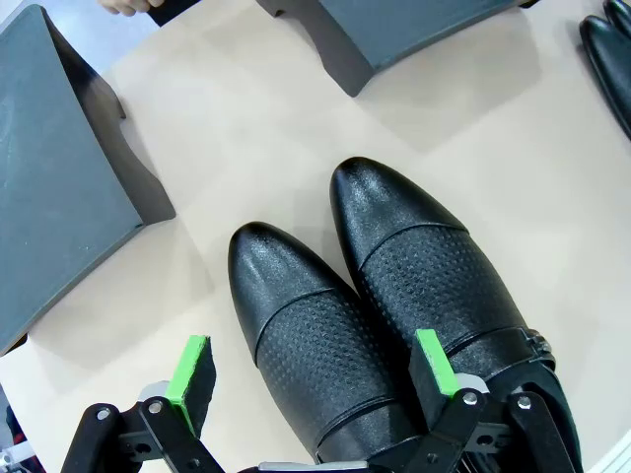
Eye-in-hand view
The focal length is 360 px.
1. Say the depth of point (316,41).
255 mm
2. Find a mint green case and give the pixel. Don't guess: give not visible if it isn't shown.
not visible
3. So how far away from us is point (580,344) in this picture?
225 mm
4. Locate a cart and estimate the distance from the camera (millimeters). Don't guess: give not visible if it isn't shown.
not visible
